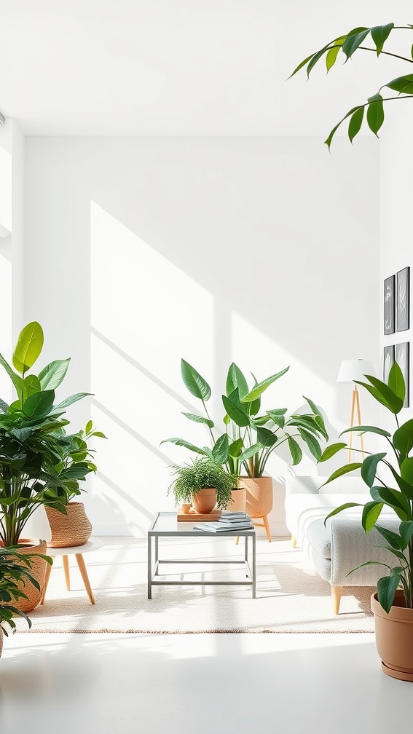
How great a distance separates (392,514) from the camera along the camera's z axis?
407 cm

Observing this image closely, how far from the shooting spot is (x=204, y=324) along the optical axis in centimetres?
575

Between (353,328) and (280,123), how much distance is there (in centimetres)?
177

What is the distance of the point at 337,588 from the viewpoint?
351cm

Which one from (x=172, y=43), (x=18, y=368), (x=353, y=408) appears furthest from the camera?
(x=353, y=408)

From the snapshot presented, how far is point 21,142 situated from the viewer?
566 cm

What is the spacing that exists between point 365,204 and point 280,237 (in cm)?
76

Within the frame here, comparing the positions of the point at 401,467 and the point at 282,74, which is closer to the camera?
the point at 401,467

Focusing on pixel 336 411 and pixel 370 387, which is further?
pixel 336 411

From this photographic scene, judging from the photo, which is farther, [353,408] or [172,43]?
[353,408]

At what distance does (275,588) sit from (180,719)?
1741 mm

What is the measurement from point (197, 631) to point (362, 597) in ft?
3.54

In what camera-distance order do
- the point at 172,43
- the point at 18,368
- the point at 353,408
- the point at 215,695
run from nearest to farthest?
1. the point at 215,695
2. the point at 18,368
3. the point at 172,43
4. the point at 353,408

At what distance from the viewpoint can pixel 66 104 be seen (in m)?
5.09

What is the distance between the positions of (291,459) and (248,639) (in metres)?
2.60

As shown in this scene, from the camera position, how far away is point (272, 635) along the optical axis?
128 inches

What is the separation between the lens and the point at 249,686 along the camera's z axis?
2.67 metres

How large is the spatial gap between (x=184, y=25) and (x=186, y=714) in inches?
141

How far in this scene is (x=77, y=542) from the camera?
12.1ft

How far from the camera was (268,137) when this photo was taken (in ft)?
18.9

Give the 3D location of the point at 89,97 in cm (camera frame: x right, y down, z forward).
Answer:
(-85, -196, 497)

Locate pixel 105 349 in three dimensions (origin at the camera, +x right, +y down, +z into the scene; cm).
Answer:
(-84, -14, 574)

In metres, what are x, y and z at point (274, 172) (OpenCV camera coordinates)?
(0.58, -1.64, 5.76)
